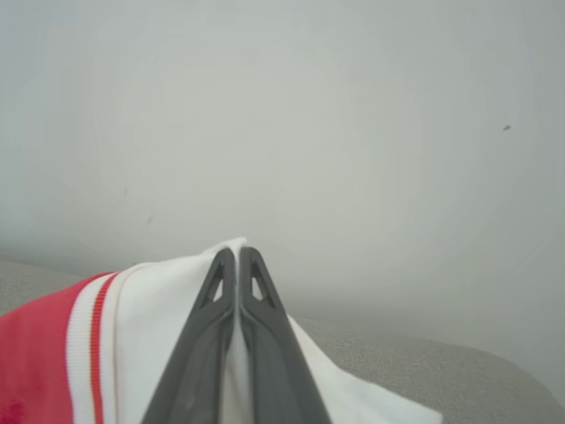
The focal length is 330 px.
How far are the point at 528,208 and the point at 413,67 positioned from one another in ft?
0.683

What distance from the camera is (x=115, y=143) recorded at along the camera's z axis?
397mm

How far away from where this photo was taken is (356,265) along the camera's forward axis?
0.445 meters

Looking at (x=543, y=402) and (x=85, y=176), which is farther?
(x=85, y=176)

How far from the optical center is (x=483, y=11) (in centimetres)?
32.0

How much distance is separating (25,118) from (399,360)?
1.679ft

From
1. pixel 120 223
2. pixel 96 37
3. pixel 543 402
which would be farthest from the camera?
pixel 120 223

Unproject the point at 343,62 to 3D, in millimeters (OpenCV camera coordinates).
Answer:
(58, -144, 345)

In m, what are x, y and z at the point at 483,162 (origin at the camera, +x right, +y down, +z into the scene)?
(0.212, -0.052, 0.376)

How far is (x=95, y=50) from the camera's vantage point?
35.3cm

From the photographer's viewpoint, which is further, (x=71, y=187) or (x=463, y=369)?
(x=71, y=187)

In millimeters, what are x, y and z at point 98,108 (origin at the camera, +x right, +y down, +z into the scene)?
(-215, -121, 380)

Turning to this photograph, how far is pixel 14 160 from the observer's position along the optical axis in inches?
16.39

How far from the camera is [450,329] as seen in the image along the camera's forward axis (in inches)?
18.83

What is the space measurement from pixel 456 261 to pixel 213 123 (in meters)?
0.340

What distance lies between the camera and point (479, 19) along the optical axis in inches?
12.70

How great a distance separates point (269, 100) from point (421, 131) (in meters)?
0.162

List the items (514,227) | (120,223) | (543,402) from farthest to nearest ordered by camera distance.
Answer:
1. (120,223)
2. (514,227)
3. (543,402)

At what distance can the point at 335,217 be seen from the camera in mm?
418

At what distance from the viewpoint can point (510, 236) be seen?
41.0cm

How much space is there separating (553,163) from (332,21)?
27.1 centimetres

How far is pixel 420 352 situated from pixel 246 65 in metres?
0.344

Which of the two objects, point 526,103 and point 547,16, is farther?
point 526,103
